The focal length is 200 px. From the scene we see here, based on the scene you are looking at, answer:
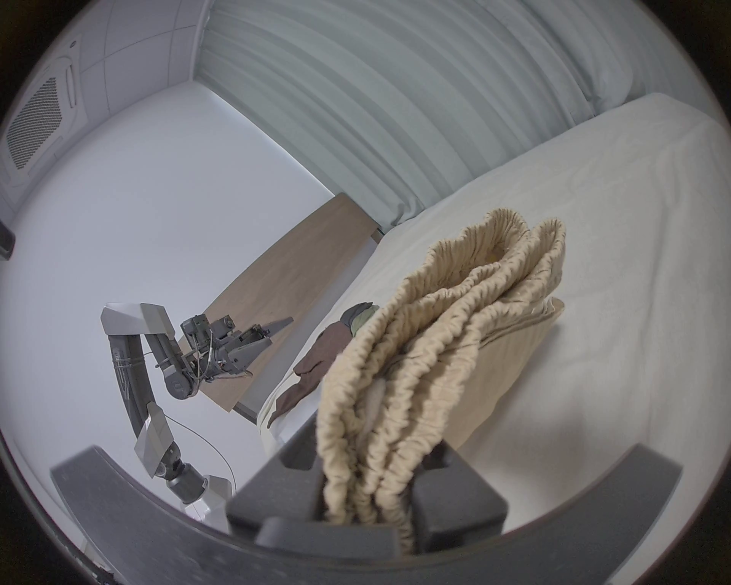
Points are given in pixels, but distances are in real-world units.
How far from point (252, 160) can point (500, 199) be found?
151.7 centimetres

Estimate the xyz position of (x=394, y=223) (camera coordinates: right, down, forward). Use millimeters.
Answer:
(210, -496, 1351)

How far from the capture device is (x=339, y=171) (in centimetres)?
123.0

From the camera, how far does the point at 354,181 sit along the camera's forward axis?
125.4 centimetres

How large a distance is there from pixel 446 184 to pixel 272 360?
4.412 feet

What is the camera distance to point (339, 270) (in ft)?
3.983

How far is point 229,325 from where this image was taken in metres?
0.309

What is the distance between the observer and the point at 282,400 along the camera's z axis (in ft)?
1.760

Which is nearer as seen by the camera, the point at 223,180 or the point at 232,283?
the point at 232,283

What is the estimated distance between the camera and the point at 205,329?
12.40 inches

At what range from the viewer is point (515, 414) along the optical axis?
16.4 centimetres

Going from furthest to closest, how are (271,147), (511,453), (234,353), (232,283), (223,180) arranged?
(271,147) > (223,180) > (232,283) > (234,353) > (511,453)

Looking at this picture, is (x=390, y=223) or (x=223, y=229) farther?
(x=390, y=223)

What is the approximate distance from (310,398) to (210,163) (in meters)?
1.529

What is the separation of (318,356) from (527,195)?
79.0 cm

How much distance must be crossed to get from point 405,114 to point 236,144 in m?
1.193

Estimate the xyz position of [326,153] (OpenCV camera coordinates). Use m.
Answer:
(-0.260, -0.952, 1.162)

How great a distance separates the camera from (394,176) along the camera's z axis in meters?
1.146

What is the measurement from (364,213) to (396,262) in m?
0.760

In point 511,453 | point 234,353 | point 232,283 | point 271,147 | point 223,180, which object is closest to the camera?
point 511,453

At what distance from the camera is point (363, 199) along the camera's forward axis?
131.6 centimetres

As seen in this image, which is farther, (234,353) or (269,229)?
(269,229)

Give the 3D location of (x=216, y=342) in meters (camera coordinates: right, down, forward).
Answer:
(-0.264, 0.088, 0.296)
